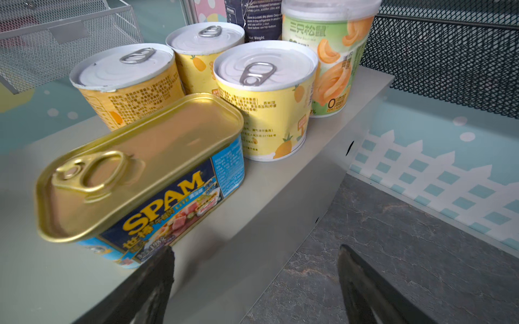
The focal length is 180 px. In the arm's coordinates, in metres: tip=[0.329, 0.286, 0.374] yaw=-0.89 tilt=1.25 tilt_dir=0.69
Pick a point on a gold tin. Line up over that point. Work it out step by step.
Gold tin: pixel (125, 193)
Where the gripper would land: (260, 323)
Error right in the picture ≈ -0.056 m
Error up in the picture ≈ 0.015 m
Picture right, in the arm's axes = (cos(yaw), sin(yaw)) = (cos(-0.89), sin(-0.89)) = (0.629, -0.777)
Picture up, in the arm's axes = (-sin(yaw), cos(yaw)) = (0.777, 0.629)
Move = error right * picture right + error up * picture up = -0.056 * (0.629, -0.777) + 0.015 * (0.777, 0.629) = (-0.024, 0.053) m
Goal = tip + move = (0.329, 0.286) + (-0.024, 0.053) = (0.305, 0.339) m
Distance to move = sqrt((-0.024)^2 + 0.053^2) = 0.058 m
Lined up before moving (within 0.02 m)? 0.058 >= 0.02, so no
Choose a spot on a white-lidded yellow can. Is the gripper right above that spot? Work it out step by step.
White-lidded yellow can: pixel (127, 80)
Where the gripper would land: (260, 323)
Error right in the picture ≈ -0.087 m
Error up in the picture ≈ 0.096 m
Picture right, in the arm's axes = (cos(yaw), sin(yaw)) = (cos(-0.89), sin(-0.89)) = (0.629, -0.777)
Picture up, in the arm's axes = (-sin(yaw), cos(yaw)) = (0.777, 0.629)
Move = error right * picture right + error up * picture up = -0.087 * (0.629, -0.777) + 0.096 * (0.777, 0.629) = (0.020, 0.128) m
Goal = tip + move = (0.329, 0.286) + (0.020, 0.128) = (0.349, 0.414) m
Distance to move = sqrt(0.020^2 + 0.128^2) = 0.130 m
Lined up (within 0.02 m)? 0.130 >= 0.02, so no
